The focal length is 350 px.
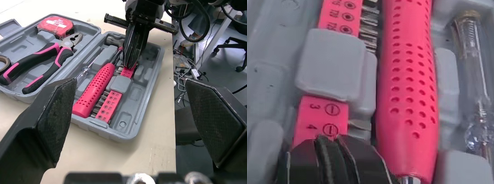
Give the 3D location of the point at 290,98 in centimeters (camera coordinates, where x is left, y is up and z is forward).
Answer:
(2.8, -0.2, 12.1)

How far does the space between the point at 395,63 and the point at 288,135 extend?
1.87 inches

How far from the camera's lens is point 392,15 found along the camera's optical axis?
0.491 feet

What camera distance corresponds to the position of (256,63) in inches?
5.12

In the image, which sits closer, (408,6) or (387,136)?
(387,136)

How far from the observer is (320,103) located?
0.375 ft

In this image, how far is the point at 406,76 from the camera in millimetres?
127

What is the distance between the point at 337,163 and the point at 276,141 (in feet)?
0.109

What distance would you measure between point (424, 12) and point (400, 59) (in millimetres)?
32

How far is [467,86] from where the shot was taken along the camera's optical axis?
0.143m

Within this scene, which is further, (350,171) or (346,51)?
(346,51)

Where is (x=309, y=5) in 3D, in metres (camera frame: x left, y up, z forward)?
(0.027, 0.038, 0.155)

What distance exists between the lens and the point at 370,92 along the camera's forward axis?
12.2 centimetres

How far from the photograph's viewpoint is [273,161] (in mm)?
97

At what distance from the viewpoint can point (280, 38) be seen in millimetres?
141

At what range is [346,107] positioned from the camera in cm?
11.6

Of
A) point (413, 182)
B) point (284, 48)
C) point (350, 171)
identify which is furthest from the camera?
point (284, 48)

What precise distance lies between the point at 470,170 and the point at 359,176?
5.6 cm

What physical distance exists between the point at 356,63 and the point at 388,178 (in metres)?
0.059

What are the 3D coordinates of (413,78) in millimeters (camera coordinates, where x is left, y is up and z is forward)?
(-14, 4, 127)

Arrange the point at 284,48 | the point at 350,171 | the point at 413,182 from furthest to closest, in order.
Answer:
the point at 284,48, the point at 413,182, the point at 350,171

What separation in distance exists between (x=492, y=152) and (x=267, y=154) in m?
0.075

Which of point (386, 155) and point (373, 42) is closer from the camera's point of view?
point (386, 155)
